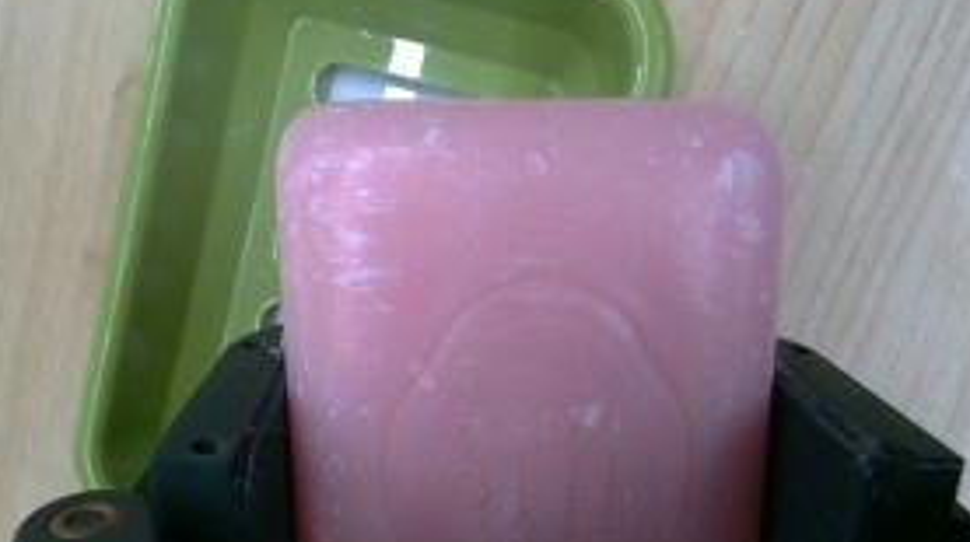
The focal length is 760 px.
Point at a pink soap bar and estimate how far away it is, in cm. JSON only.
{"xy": [527, 243], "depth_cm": 7.3}
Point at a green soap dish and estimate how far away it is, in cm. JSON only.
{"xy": [292, 29], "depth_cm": 15.4}
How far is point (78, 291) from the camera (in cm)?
18.4
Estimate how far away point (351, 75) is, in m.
0.16
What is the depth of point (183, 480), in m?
0.07
